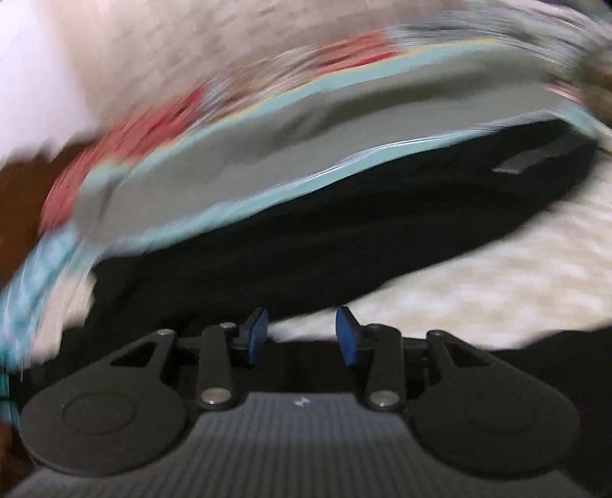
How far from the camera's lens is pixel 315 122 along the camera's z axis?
1.728 feet

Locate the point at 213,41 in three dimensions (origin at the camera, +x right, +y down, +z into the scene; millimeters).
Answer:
(-391, -908, 975)

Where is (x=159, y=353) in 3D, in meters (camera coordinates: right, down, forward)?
(-0.041, 0.030, 0.072)

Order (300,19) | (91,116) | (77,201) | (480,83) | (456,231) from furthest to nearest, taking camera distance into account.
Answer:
(91,116), (300,19), (77,201), (480,83), (456,231)

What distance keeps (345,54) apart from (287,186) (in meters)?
0.63

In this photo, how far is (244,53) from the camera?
1.03 m

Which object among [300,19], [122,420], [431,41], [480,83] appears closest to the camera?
[122,420]

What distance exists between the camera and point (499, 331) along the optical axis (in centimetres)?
15.6

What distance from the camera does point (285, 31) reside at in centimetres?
97.1

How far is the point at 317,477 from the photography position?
3.6 centimetres

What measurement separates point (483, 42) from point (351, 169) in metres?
0.48

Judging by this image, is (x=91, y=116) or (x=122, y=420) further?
(x=91, y=116)

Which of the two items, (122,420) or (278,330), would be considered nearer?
(122,420)

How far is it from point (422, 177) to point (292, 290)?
0.17 meters

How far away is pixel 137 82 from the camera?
3.588 ft

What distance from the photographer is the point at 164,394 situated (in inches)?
2.10

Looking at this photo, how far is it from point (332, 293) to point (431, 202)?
127mm

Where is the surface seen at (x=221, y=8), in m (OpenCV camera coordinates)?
(-0.347, -1.029, 0.868)

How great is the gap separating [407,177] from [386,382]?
0.25m

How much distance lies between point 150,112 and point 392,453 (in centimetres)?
135.7

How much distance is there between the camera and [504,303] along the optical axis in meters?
0.17

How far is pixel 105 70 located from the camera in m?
1.02

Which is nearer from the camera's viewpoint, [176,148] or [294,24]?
[176,148]
